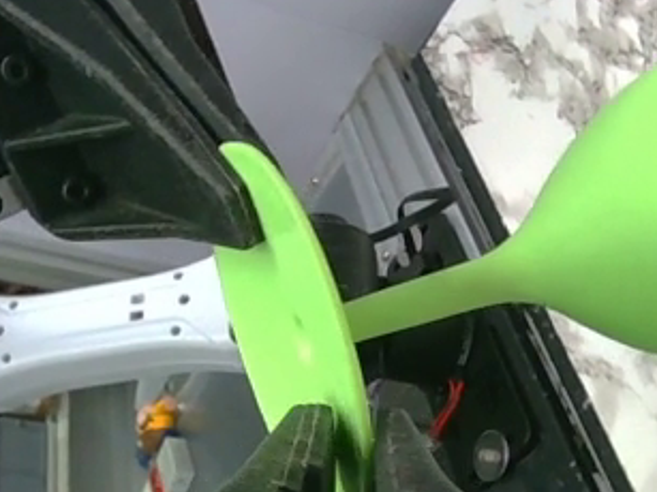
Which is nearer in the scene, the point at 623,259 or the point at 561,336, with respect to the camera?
the point at 623,259

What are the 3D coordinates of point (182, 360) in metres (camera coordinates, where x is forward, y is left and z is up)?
(0.486, 0.083, -0.066)

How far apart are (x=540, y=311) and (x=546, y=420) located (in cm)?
6.7

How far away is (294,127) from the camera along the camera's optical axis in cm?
76.6

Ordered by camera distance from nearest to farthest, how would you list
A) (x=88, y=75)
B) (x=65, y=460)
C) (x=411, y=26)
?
(x=88, y=75), (x=411, y=26), (x=65, y=460)

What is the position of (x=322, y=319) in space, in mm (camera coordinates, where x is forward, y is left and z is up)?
(138, 1, -12)

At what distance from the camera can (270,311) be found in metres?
0.17

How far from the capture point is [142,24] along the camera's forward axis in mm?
171

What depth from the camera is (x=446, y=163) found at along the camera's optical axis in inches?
23.79

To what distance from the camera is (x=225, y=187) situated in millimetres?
153

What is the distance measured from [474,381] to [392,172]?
0.723ft

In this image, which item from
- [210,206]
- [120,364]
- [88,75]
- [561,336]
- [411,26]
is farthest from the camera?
[411,26]

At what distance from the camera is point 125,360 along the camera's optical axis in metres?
0.49

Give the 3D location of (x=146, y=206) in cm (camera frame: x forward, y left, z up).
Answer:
(18.9, 4.0, 0.8)

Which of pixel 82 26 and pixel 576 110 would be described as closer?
pixel 82 26

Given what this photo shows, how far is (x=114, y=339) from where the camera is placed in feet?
1.59

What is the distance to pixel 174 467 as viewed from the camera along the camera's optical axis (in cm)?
89.0

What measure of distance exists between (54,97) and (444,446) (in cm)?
38.2

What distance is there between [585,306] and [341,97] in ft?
1.98

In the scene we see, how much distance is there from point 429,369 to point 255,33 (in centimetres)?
32.7

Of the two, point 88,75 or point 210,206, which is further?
point 88,75

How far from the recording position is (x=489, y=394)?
0.49 m

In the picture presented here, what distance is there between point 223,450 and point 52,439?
1730mm
